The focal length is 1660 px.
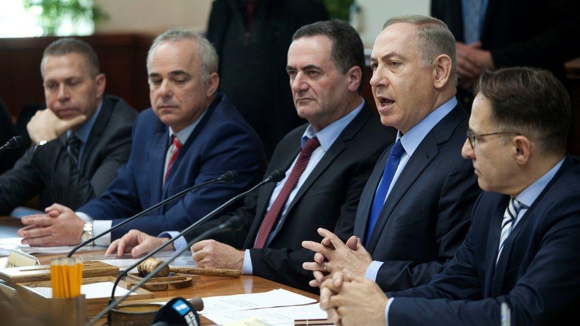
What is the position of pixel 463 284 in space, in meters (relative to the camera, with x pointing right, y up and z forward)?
(0.47, -0.33, 4.48)

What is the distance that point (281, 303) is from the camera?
15.4ft

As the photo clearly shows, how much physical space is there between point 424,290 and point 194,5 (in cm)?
1339

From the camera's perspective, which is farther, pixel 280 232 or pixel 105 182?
pixel 105 182

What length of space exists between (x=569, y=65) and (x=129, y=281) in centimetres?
396

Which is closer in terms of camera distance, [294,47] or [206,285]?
[206,285]

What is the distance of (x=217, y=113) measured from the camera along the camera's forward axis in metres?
7.78

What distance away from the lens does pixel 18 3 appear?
16.5 metres

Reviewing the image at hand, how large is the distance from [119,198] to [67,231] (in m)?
1.23

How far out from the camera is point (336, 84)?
265 inches

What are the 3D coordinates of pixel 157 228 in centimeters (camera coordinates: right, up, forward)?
(-57, -28, 706)

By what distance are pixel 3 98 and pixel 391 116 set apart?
9620 mm

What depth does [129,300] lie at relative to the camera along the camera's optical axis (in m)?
4.63

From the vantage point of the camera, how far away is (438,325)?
3887 mm

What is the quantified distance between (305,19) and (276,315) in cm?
488

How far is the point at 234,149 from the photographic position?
745cm

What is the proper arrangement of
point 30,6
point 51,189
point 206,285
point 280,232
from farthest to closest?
point 30,6
point 51,189
point 280,232
point 206,285

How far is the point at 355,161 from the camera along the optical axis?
6250mm

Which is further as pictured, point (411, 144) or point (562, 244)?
point (411, 144)

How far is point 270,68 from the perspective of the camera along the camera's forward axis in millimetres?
9266

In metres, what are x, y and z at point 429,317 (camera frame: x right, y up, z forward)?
(0.33, -0.36, 3.91)

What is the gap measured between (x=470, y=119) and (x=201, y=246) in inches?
65.4

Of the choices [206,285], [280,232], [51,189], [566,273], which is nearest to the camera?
[566,273]
